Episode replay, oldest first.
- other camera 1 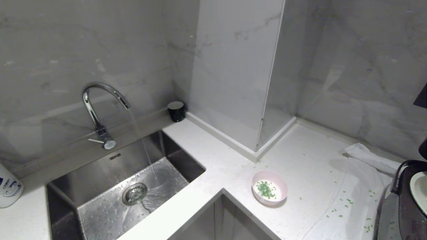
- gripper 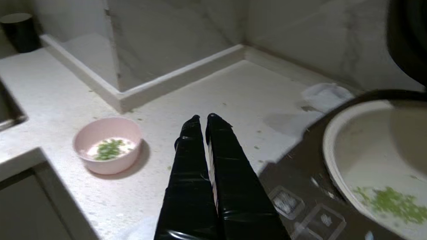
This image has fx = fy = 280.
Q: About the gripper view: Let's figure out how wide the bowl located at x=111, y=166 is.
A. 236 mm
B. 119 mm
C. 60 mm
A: B.
